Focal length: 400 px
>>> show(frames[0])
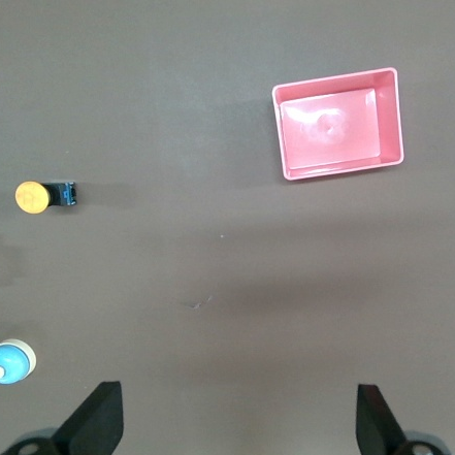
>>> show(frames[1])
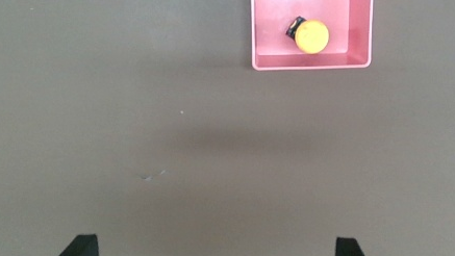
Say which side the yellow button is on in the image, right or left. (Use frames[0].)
Left
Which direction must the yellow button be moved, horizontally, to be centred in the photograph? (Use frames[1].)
Left
